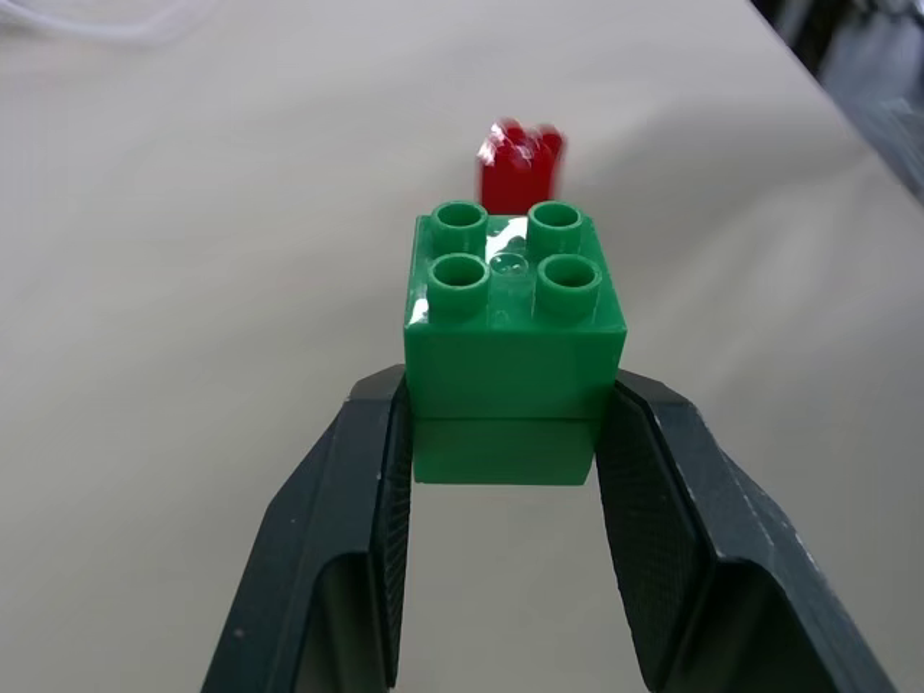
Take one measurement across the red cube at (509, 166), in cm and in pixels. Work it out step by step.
Real span: about 3.4 cm
Edges: (478, 166), (558, 166)
Span in the image = 558 - 478 = 80 px
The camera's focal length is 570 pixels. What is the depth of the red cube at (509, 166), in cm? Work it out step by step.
Distance = focal length * real span / span in the image = 570 * 3.4 / 80 = 24.2 cm
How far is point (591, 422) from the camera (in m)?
0.09
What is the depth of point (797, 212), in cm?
26.7
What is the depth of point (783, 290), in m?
0.23
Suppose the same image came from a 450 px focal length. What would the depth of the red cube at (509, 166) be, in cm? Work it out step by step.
Distance = focal length * real span / span in the image = 450 * 3.4 / 80 = 19.1 cm
